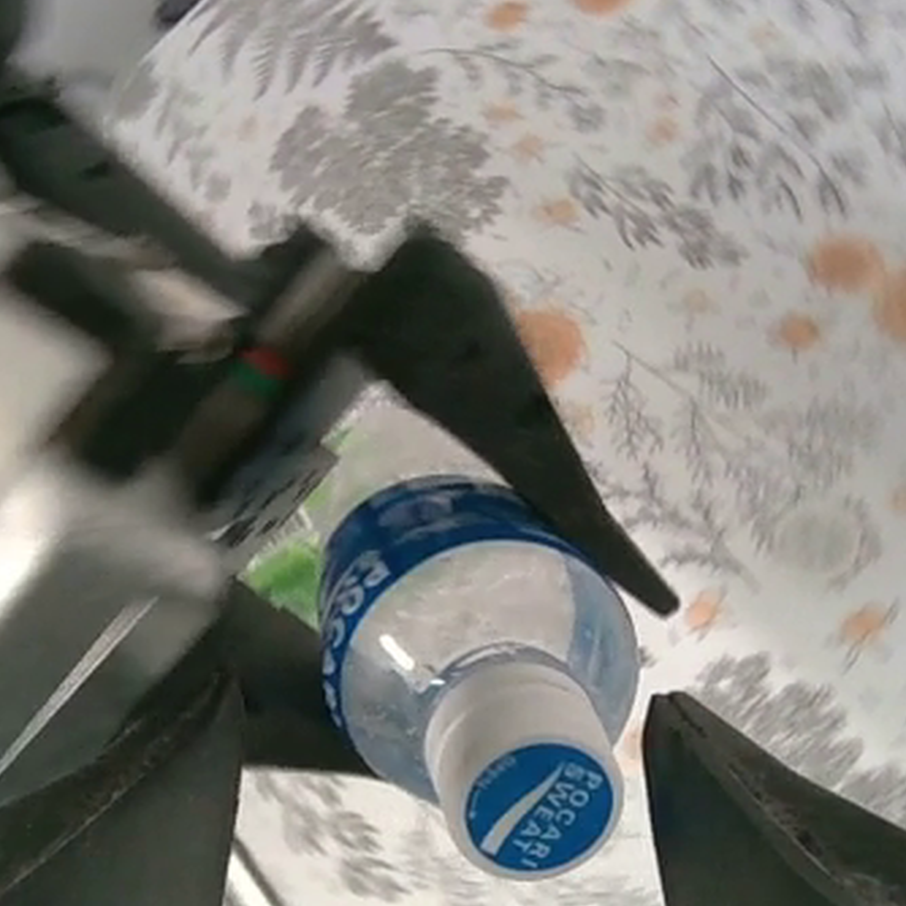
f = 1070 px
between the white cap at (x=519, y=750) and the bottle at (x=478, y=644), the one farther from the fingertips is the bottle.
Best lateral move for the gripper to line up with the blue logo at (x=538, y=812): right.
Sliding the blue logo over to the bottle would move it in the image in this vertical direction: up.
